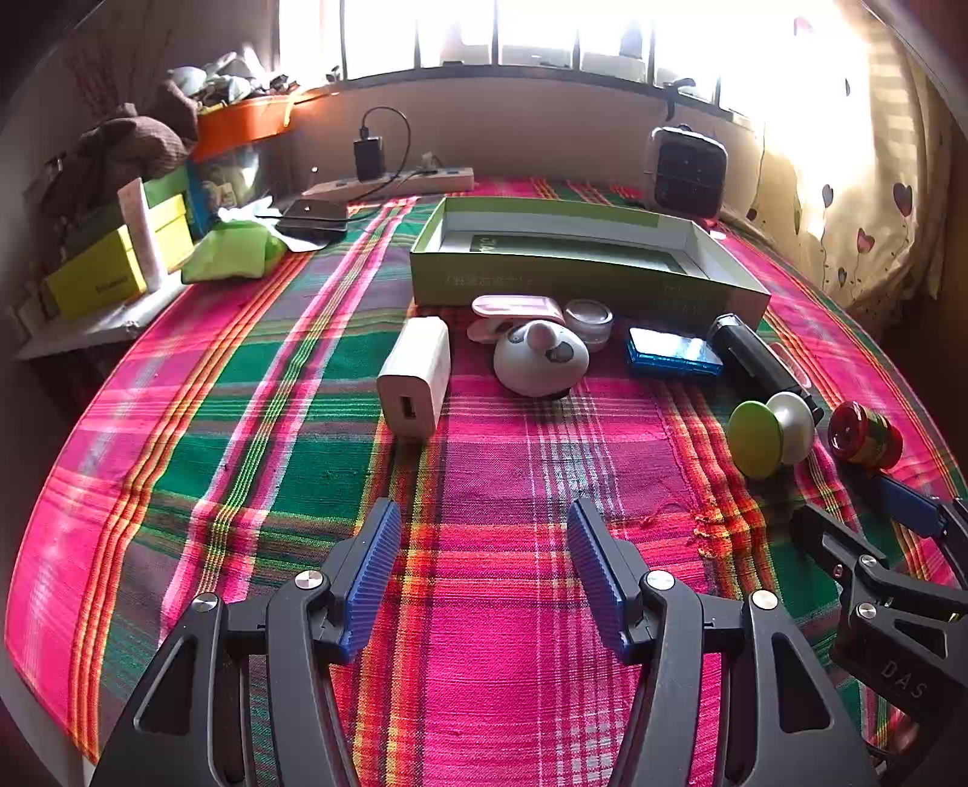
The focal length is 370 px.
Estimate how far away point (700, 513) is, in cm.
12.4
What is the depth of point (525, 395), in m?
0.166
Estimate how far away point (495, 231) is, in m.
0.316
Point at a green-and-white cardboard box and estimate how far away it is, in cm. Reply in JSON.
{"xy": [660, 272], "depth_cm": 19.1}
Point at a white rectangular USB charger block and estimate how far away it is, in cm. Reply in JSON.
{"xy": [415, 375], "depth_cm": 12.9}
